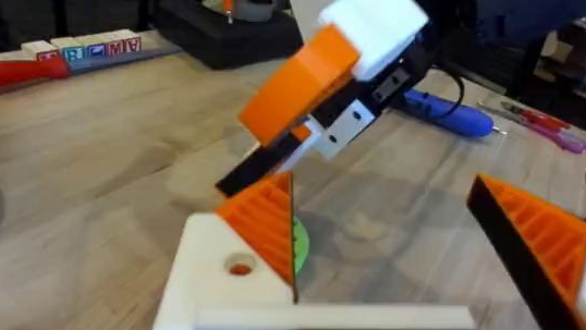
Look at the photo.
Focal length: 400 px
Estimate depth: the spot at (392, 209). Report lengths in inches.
17.9 inches
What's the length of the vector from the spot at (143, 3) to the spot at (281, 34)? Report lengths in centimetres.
232.4 centimetres
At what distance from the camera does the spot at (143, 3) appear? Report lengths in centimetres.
263.6 centimetres
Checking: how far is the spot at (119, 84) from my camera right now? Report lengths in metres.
0.535 metres
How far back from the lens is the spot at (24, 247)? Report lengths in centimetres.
30.7 centimetres
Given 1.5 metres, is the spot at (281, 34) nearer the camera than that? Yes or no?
Yes
